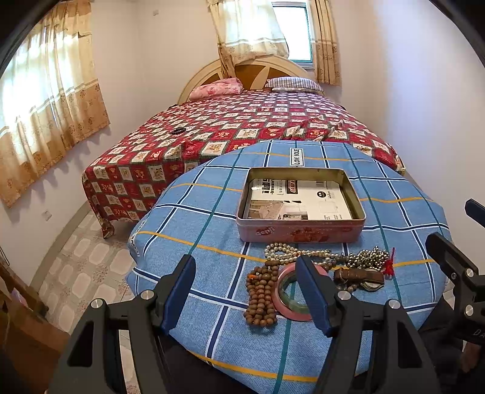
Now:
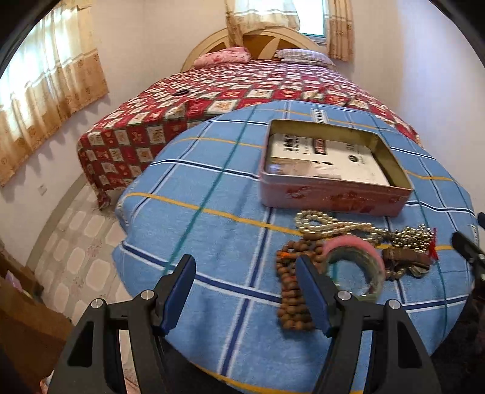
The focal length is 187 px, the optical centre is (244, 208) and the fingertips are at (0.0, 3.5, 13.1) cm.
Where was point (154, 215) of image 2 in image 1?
[160, 250]
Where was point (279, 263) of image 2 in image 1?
[248, 282]
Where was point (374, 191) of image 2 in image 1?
[327, 225]
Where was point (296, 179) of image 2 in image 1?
[262, 222]
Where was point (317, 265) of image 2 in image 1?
[273, 283]
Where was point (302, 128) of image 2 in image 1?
[277, 173]
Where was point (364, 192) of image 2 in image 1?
[318, 227]
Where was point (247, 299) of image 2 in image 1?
[226, 306]
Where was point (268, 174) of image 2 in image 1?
[241, 219]
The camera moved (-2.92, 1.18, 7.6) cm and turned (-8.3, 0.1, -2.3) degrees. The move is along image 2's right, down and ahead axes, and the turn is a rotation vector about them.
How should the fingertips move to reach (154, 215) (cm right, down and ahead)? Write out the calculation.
Same point in image 1: (160, 250)
Lens distortion: small
Without the rotation = (160, 250) rotated by (8.3, -0.1, 2.3) degrees = (160, 219)
Shift in x = 160 - 154 = 6 px, too small to triangulate
Estimated depth: about 20.0 cm
Right of the camera: about -10.5 cm
Down from the camera: about 0.8 cm
From the fingertips = (right, down, depth) - fingertips = (-10.5, 0.8, 20.0) - (0.0, 3.5, 13.1) = (-10.5, -2.7, 6.9) cm
Between the fingers? no
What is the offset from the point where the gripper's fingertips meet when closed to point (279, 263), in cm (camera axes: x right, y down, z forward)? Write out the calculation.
Same point in image 1: (248, 282)
Lens distortion: small
Without the rotation = (248, 282) rotated by (8.3, -0.1, 2.3) degrees = (245, 252)
Shift in x = 245 - 279 = -34 px
Pixels from centre = 245 - 244 = 1 px
Depth = (focal length * move right - pixels from centre * move ahead) / shift = (187 * (-2.92) - 1 * 7.6) / (-34) = (-546.04 - 7.6) / (-34) = -553.64 / (-34) = 16.3 cm
Right of the camera: about 3.2 cm
Down from the camera: about 5.0 cm
From the fingertips = (right, down, depth) - fingertips = (3.2, 5.0, 16.3) - (0.0, 3.5, 13.1) = (3.2, 1.5, 3.2) cm
Between the fingers? no
